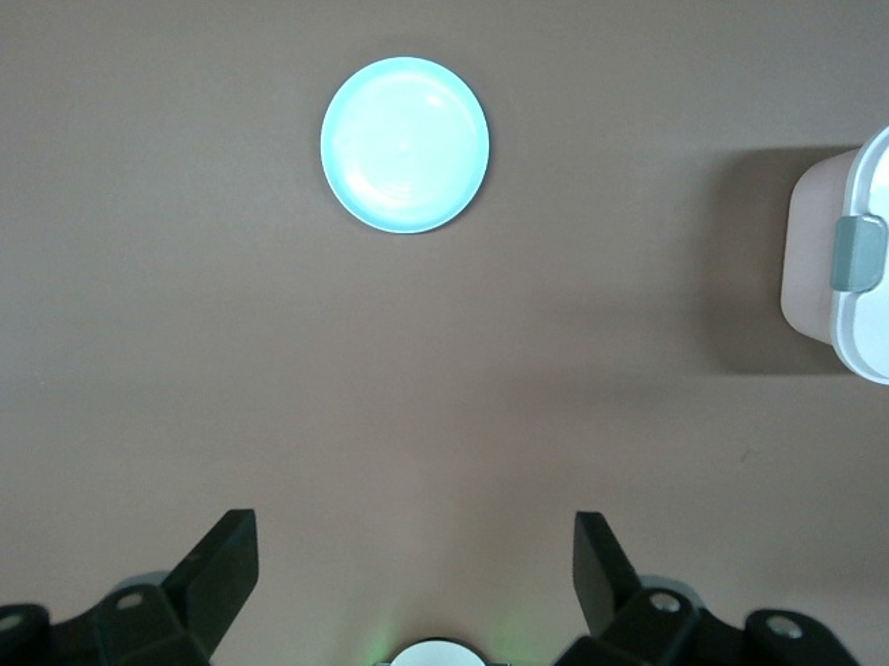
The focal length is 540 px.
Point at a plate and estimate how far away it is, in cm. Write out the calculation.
Position in the image: (406, 144)
Edge pixels: (404, 57), (404, 232)
Size in pixels = 232 - 57 = 175 px
Real size ≈ 18.4 cm
Distance = focal length × real size / size in pixels = 540 × 18.4 / 175 = 56.8 cm
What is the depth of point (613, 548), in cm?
12.8
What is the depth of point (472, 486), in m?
0.677
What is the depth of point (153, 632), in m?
0.095
